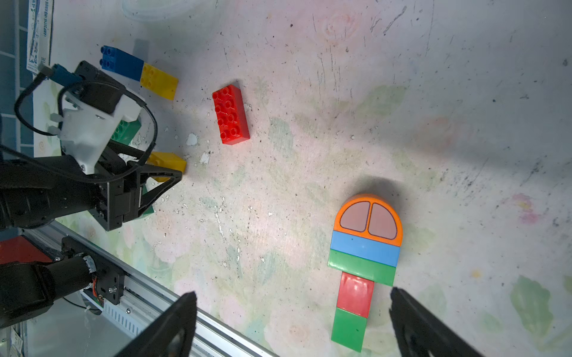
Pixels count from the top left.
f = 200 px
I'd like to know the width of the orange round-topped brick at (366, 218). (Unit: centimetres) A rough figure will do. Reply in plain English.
The true width of the orange round-topped brick at (366, 218) is 4 centimeters.
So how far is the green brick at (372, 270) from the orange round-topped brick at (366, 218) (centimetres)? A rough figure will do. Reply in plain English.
The segment joining the green brick at (372, 270) and the orange round-topped brick at (366, 218) has a length of 5 centimeters.
